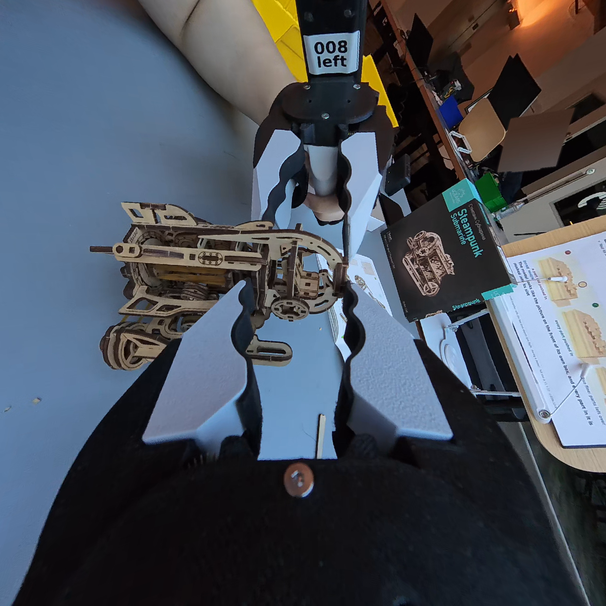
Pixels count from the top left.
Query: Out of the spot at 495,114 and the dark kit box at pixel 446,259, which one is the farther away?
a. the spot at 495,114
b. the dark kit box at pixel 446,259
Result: a
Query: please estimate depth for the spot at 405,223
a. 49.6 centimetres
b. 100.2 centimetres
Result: a
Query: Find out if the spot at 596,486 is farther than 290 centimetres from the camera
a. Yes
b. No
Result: a
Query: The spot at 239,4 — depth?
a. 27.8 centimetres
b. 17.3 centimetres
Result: a
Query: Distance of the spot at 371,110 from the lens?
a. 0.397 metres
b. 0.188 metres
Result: b
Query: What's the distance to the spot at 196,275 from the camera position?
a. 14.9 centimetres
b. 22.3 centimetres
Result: a
